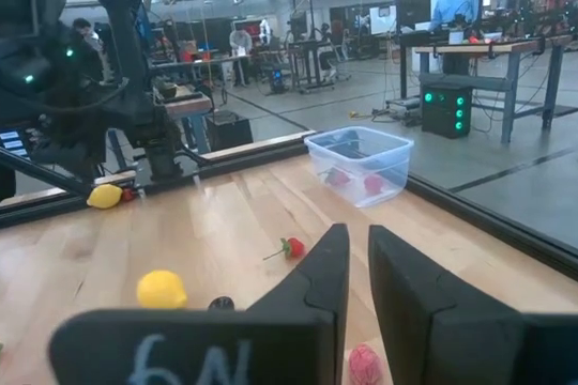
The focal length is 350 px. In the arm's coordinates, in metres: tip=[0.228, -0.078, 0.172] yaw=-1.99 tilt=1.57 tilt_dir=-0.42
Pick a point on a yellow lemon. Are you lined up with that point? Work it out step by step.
Yellow lemon: at (162, 294)
Spot straight below the gripper: below the image
Gap right in the image ~ -0.201 m
Gap up in the image ~ 0.206 m
Image right, in the arm's axes = (cos(yaw), sin(yaw)) = (cos(-1.99), sin(-1.99)) = (-0.407, -0.913)
Image up, in the arm's axes = (-sin(yaw), cos(yaw)) = (0.913, -0.407)
Move = gap right * image right + gap up * image up = -0.201 * (-0.407, -0.913) + 0.206 * (0.913, -0.407) = (0.270, 0.100) m
New position = tip + move = (0.228, -0.078) + (0.270, 0.100) = (0.498, 0.022) m
Length of the move = sqrt(0.270**2 + 0.100**2) = 0.288 m
Lined up (within 0.02 m)? 0.288 >= 0.02, so no
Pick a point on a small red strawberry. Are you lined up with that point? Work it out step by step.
Small red strawberry: at (292, 245)
Spot straight below the gripper: below the image
Gap right in the image ~ -0.073 m
Gap up in the image ~ 0.308 m
Image right, in the arm's axes = (cos(yaw), sin(yaw)) = (cos(-1.99), sin(-1.99)) = (-0.407, -0.913)
Image up, in the arm's axes = (-sin(yaw), cos(yaw)) = (0.913, -0.407)
Move = gap right * image right + gap up * image up = -0.073 * (-0.407, -0.913) + 0.308 * (0.913, -0.407) = (0.311, -0.059) m
New position = tip + move = (0.228, -0.078) + (0.311, -0.059) = (0.539, -0.137) m
Length of the move = sqrt(0.311**2 + (-0.059)**2) = 0.317 m
Lined up (within 0.02 m)? 0.317 >= 0.02, so no
